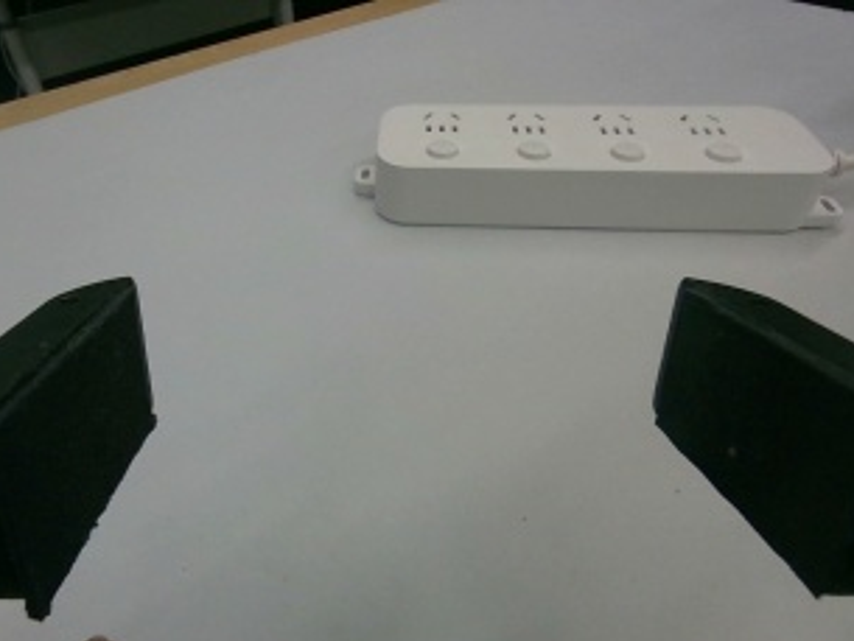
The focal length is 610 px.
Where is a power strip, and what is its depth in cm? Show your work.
Pixel: (667, 169)
Endpoints: (359, 165), (833, 170)
Size in the image = √((833 − 359)² + (170 − 165)²) = 474 px
Real size ≈ 22.6 cm
Distance from the camera = focal length × real size / size in the image = 610 × 22.6 / 474 = 29.1 cm
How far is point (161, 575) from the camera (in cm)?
17.6
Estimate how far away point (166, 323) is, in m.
0.258
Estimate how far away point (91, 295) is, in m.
0.089
